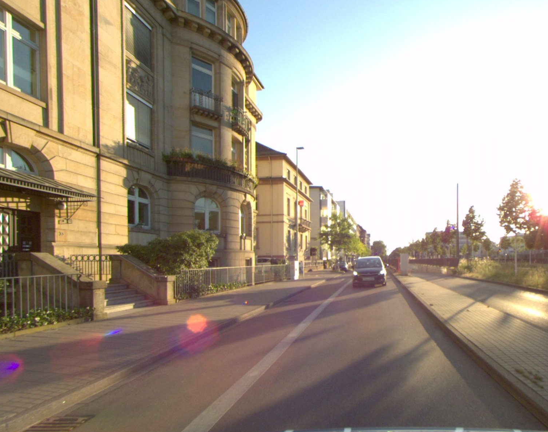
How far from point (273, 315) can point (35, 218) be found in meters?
8.05

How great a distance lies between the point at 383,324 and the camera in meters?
7.58

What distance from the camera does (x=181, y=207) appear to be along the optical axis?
58.7ft

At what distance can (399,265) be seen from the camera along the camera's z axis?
27.6 m

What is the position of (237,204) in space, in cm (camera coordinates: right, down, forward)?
(-176, -56, 1975)

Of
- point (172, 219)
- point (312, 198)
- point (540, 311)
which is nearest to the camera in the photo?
point (540, 311)

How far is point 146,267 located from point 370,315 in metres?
8.38

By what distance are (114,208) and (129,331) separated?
7.98 metres

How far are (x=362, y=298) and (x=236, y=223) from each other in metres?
9.08

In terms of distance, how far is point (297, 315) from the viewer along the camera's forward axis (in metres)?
9.96

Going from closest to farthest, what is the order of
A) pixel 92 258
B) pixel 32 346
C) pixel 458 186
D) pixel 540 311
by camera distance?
1. pixel 32 346
2. pixel 540 311
3. pixel 92 258
4. pixel 458 186

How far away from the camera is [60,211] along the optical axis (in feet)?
41.6

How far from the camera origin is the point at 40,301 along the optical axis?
29.3ft

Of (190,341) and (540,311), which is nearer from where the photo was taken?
(190,341)

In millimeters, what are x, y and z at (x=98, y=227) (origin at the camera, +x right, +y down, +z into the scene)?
(-6217, 555, 14111)

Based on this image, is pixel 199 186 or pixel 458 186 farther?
pixel 458 186

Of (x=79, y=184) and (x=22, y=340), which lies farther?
(x=79, y=184)

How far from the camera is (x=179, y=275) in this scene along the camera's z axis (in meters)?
11.9

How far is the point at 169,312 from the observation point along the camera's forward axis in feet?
34.2

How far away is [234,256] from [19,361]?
43.0ft

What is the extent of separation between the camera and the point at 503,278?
17068 millimetres

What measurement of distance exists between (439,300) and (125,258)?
1110cm

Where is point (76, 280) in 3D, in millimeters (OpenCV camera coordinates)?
(-4617, 1642, 9173)
